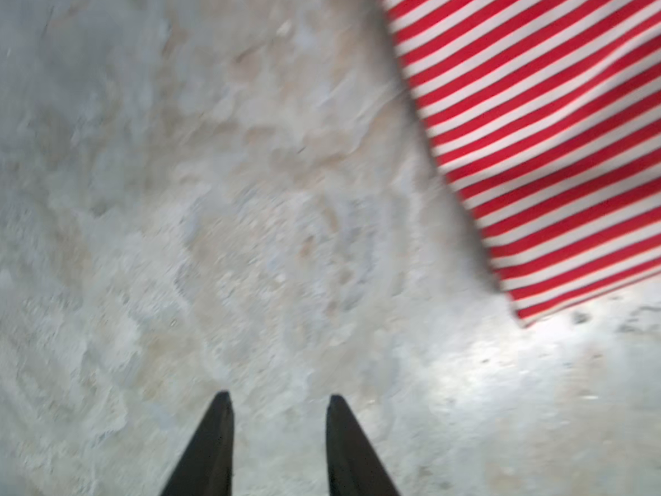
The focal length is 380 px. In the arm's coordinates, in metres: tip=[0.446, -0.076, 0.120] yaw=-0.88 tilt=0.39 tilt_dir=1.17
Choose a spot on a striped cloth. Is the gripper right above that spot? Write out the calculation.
Striped cloth: at (604, 13)
Where the gripper would land: (313, 266)
Offset right in the image ≈ 0.123 m
Offset up in the image ≈ 0.113 m
Image right, in the arm's axes = (cos(yaw), sin(yaw)) = (cos(-0.88), sin(-0.88)) = (0.637, -0.771)
Image up, in the arm's axes = (-sin(yaw), cos(yaw)) = (0.771, 0.637)
Move = offset right × image right + offset up × image up = 0.123 × (0.637, -0.771) + 0.113 × (0.771, 0.637) = (0.165, -0.023) m
Target = tip + move = (0.446, -0.076) + (0.165, -0.023) = (0.611, -0.099) m
Length of the move = √(0.165² + (-0.023)²) = 0.167 m
Lined up (within 0.02 m)? 0.167 ≥ 0.02, so no
